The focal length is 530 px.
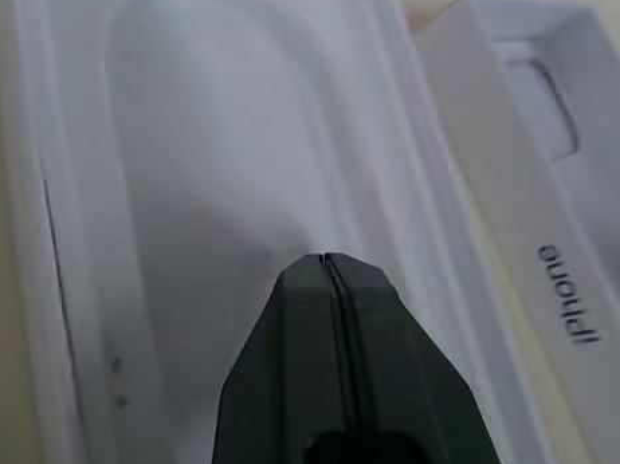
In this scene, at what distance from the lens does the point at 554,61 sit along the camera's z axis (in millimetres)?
212

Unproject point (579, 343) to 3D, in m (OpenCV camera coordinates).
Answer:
(0.080, 0.033, 0.162)

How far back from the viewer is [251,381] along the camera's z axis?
0.065m

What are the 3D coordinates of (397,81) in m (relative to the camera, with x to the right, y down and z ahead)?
(0.023, -0.039, 0.138)

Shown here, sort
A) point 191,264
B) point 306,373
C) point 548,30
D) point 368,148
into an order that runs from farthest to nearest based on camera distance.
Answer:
point 548,30
point 368,148
point 191,264
point 306,373

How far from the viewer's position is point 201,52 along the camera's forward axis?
11.1 cm

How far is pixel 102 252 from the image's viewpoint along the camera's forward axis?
0.270ft

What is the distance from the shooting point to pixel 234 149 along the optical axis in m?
0.110

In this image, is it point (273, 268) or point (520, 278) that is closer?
point (273, 268)

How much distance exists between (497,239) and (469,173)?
22mm

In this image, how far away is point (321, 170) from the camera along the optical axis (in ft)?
0.398

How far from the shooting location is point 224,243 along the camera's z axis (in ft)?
0.329

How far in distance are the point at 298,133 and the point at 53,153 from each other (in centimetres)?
5.6

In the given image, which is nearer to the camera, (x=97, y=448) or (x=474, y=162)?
(x=97, y=448)

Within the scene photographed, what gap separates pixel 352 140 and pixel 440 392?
0.253 ft

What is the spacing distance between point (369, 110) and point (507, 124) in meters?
0.050

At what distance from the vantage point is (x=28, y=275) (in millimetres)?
77

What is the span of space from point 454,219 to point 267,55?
60 millimetres

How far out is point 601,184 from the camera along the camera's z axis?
0.208 metres

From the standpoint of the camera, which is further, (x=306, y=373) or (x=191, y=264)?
(x=191, y=264)

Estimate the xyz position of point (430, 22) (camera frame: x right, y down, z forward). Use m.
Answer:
(0.038, -0.067, 0.169)

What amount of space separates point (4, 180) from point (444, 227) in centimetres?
9.5

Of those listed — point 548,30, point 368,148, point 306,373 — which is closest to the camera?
point 306,373
